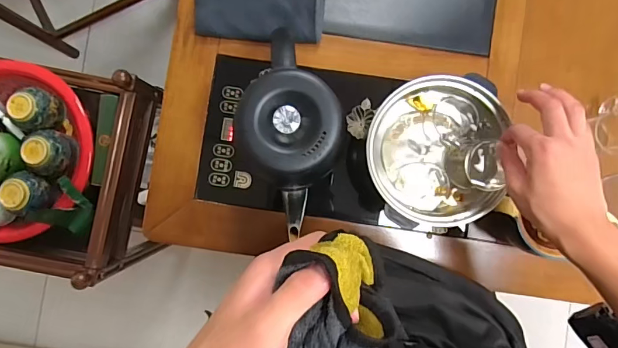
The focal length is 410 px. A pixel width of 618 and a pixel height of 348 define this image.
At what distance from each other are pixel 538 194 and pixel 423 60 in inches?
10.13

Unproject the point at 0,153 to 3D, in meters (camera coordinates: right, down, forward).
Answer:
(-0.473, -0.031, 0.627)

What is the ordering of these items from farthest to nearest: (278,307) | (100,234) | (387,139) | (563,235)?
1. (100,234)
2. (387,139)
3. (563,235)
4. (278,307)

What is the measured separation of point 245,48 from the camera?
1.861 feet

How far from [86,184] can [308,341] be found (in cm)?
57.4

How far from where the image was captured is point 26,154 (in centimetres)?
62.3

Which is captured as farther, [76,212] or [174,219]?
[76,212]

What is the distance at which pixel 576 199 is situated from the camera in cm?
36.2

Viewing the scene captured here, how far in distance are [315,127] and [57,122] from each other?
49.7 centimetres

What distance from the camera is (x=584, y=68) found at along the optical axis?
0.558 m

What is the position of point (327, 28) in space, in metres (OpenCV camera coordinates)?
(0.025, -0.202, 0.567)

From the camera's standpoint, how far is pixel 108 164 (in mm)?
666

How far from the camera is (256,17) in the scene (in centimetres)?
52.9

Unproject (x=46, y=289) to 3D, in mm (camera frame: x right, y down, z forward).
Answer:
(-762, 333, 1203)

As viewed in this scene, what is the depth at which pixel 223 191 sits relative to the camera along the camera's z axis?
0.564m

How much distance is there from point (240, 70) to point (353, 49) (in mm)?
158

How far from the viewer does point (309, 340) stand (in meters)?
0.243

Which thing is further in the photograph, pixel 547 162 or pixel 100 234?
pixel 100 234

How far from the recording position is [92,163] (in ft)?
2.242

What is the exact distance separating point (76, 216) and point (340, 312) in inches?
23.84

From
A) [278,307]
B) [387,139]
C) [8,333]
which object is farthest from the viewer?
[8,333]

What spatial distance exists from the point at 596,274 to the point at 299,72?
0.308 meters

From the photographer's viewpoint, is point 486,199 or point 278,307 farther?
point 486,199
